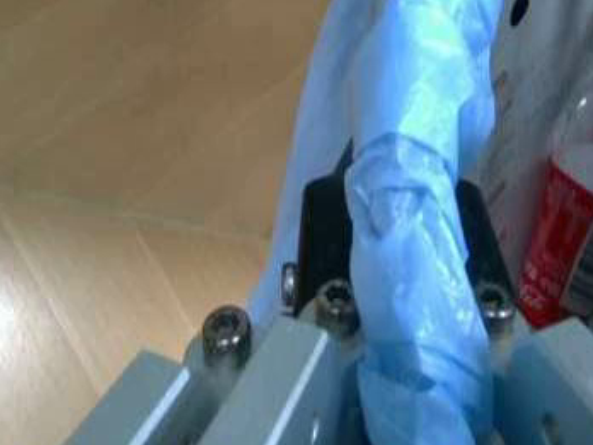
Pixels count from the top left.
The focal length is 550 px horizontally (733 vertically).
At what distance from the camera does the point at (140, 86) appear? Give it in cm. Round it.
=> 94 centimetres
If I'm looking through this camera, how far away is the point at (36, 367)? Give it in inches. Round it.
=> 33 inches
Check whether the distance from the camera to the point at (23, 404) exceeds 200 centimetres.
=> No
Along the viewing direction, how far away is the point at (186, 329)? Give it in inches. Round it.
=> 35 inches
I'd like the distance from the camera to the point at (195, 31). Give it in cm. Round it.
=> 98 centimetres
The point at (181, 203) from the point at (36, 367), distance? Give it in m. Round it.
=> 0.27 metres
